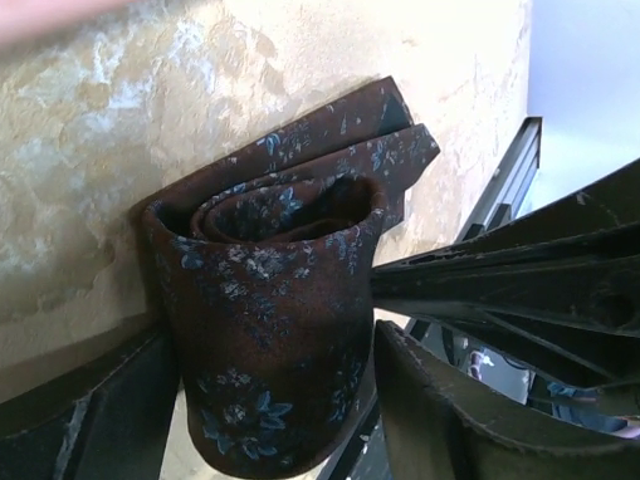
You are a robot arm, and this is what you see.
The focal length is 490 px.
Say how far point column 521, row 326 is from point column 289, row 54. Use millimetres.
I get 122 mm.
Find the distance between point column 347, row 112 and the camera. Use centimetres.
It's roughly 21.1 cm from the lens.
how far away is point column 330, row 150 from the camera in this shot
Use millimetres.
The depth is 202 mm.
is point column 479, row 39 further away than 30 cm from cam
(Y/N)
Y
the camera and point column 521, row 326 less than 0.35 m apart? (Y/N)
Y
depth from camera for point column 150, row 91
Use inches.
The depth is 5.1 in.
